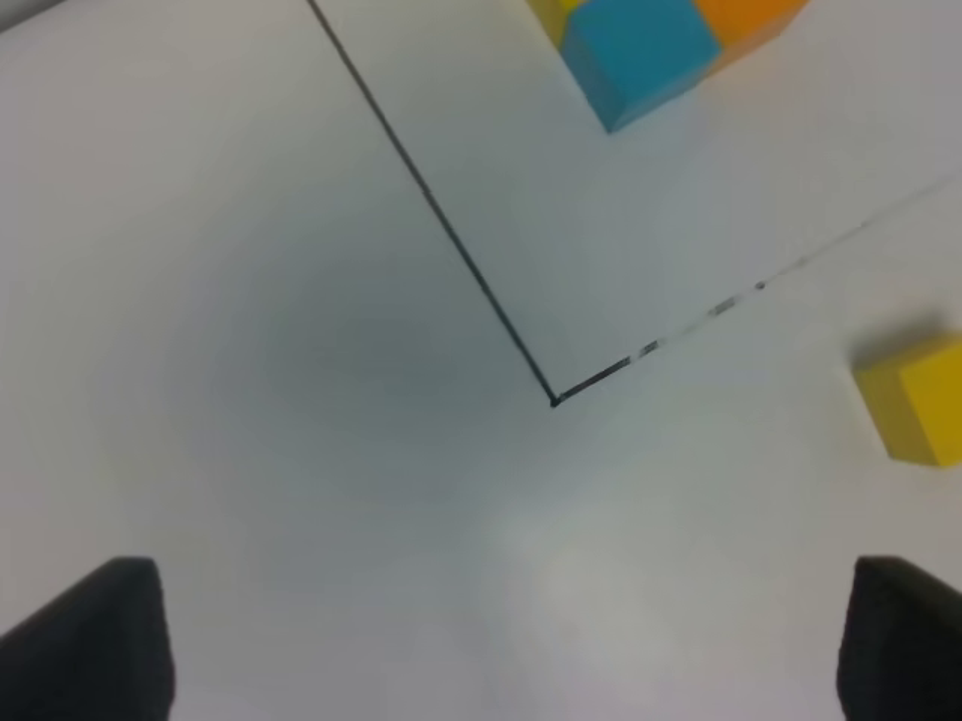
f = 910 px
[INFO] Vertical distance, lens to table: 0.368 meters
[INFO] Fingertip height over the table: 0.244 meters
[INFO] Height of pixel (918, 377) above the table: 0.036 meters
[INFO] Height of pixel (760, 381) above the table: 0.000 meters
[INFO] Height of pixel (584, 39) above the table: 0.035 meters
